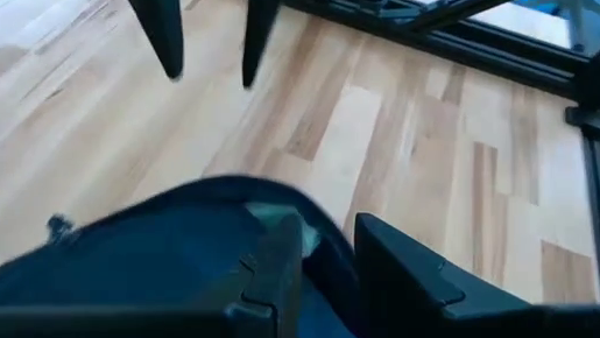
### What depth would a depth sensor at the camera report for the spot at pixel (312, 111) in cm? Say it as you would aloud.
forty centimetres

### What depth would a depth sensor at the camera report for the spot at pixel (312, 50) in cm? Say it as you would aloud.
forty-five centimetres

### What depth would a depth sensor at the camera report for the spot at pixel (46, 276) in cm? Say it as you would aloud.
nineteen centimetres

### What depth would a depth sensor at the camera report for the spot at pixel (122, 189) in cm? Say it as you would aloud.
thirty-two centimetres

### What depth would a depth sensor at the camera report for the spot at pixel (210, 6) in cm? Say it as you would aloud.
forty-eight centimetres

### What depth would a depth sensor at the camera report for the spot at pixel (230, 247) in cm? Say it as you would aloud.
twenty-one centimetres

